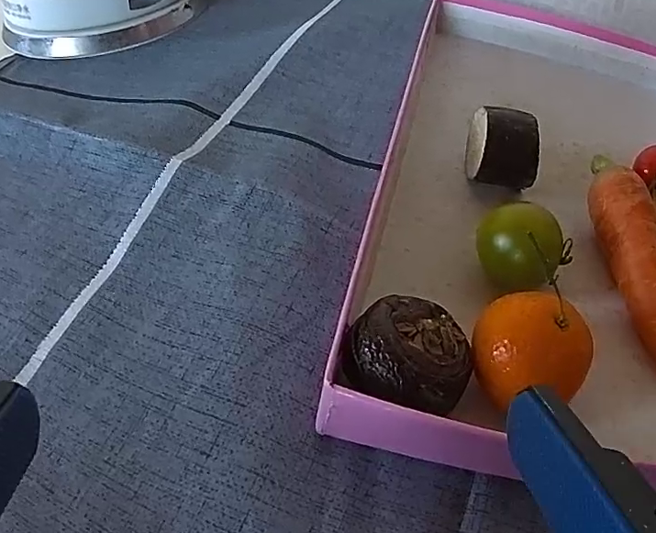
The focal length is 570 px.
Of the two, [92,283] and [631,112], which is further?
[631,112]

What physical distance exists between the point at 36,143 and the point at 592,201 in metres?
0.262

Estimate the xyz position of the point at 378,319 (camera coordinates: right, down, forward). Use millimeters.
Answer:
(15, 15, 162)

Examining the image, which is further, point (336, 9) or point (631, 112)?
point (336, 9)

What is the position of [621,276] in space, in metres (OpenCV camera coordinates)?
(0.118, 0.006, 0.203)

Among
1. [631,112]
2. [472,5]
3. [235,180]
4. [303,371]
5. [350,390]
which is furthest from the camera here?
[472,5]

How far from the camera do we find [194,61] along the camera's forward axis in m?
0.309

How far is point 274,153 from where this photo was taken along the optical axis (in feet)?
0.816

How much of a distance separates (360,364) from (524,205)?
0.299ft

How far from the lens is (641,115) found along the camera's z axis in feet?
1.012

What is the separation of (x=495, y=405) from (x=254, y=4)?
1.062ft

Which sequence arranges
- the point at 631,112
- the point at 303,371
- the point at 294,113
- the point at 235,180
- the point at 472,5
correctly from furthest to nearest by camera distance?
the point at 472,5, the point at 631,112, the point at 294,113, the point at 235,180, the point at 303,371

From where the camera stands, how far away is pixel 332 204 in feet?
0.770

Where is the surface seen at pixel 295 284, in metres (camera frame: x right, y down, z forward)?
(-0.012, 0.007, 0.204)

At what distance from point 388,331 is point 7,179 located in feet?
0.641

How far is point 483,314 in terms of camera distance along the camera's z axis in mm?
172

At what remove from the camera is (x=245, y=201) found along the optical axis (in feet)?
0.738

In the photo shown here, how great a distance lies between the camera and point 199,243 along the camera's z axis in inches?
8.45

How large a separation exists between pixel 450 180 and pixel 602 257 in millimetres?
78

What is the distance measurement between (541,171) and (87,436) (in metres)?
0.229

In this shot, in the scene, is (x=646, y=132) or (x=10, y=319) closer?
(x=10, y=319)

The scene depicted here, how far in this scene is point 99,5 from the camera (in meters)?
0.299

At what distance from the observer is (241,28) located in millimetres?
341
